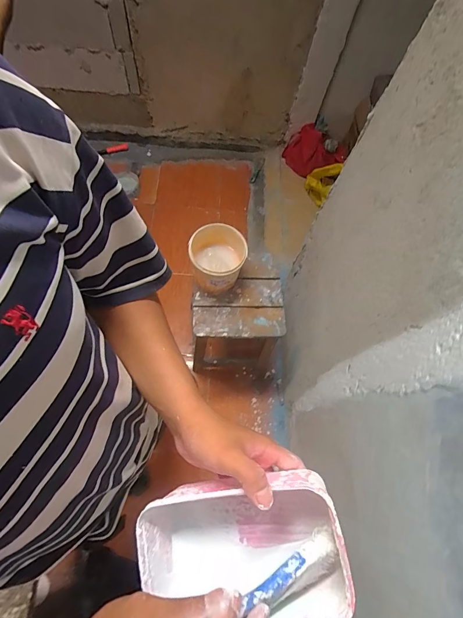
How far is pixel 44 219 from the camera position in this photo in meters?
0.227

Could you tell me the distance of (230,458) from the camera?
305mm

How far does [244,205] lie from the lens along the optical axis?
179.0cm

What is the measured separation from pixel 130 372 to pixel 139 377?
0.013m

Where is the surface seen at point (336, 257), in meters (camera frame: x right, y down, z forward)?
(0.321, -0.157, 1.019)

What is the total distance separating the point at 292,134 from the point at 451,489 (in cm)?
173.9

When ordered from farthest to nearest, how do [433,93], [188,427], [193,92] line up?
[193,92] → [433,93] → [188,427]

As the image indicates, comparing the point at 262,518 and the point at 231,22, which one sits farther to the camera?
the point at 231,22

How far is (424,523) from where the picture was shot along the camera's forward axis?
0.553 meters

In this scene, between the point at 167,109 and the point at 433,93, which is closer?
the point at 433,93

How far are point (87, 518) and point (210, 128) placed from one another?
1.808 m

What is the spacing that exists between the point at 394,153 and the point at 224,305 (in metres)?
0.607

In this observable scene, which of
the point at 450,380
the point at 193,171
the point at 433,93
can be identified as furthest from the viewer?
the point at 193,171

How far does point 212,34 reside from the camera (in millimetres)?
1309

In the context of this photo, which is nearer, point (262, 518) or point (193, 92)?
point (262, 518)

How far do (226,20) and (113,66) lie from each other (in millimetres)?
531

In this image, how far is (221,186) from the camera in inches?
71.12

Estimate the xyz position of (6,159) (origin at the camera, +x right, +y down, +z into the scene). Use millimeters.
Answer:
(-134, -89, 199)

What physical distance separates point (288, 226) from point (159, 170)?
28.40 inches

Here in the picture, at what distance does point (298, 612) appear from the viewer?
28.7 centimetres

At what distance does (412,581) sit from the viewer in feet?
1.855

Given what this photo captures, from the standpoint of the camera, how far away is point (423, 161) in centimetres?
60.8

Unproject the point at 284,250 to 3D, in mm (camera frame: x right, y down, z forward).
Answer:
(264, -293, 1674)
